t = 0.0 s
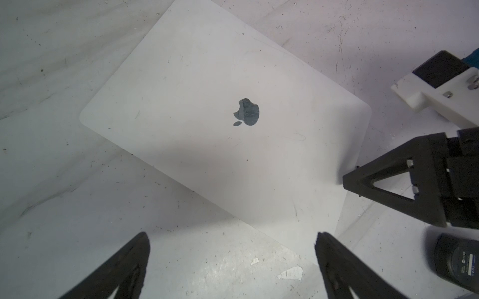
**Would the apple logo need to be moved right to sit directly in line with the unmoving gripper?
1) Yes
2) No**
2

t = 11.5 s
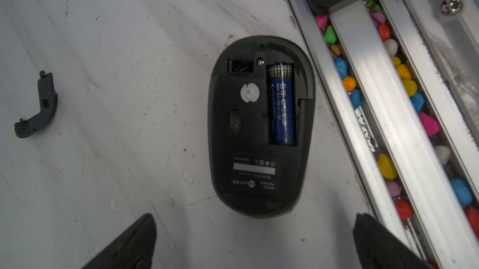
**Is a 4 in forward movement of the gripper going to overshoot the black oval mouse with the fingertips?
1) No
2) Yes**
2

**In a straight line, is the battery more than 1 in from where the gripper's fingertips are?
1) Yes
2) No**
1

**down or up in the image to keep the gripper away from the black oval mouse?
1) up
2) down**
2

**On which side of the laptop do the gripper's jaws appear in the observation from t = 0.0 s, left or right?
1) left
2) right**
2

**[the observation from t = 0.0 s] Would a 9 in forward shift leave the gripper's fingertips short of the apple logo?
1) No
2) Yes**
1

